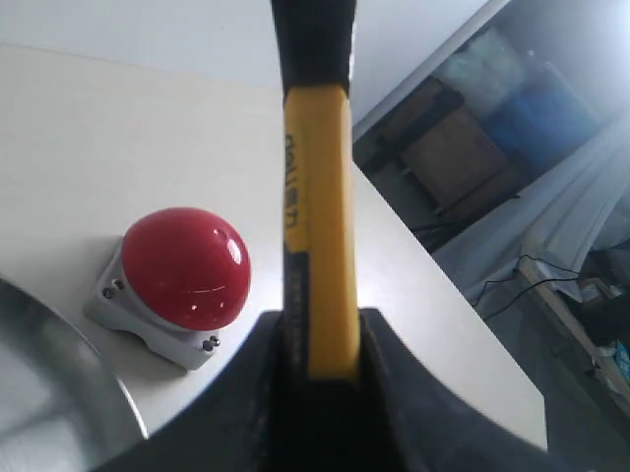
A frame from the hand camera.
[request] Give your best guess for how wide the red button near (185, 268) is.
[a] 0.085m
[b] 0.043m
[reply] [a] 0.085m
